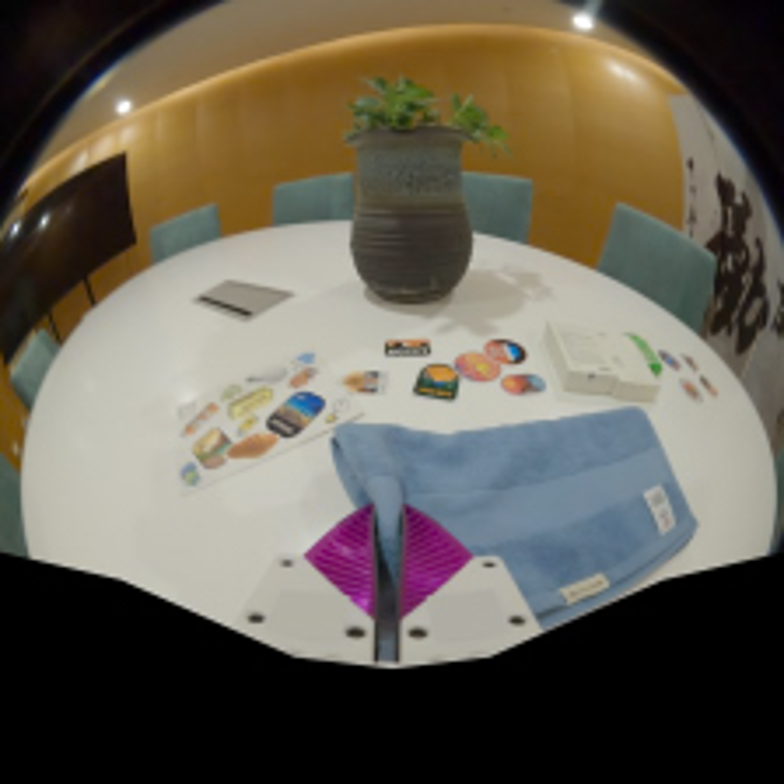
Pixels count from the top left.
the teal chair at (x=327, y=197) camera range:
52.1in
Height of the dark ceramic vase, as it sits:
10.8in
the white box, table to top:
1.2in
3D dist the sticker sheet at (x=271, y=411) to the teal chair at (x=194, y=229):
66.8in
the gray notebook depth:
22.3in
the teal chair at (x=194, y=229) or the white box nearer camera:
the white box
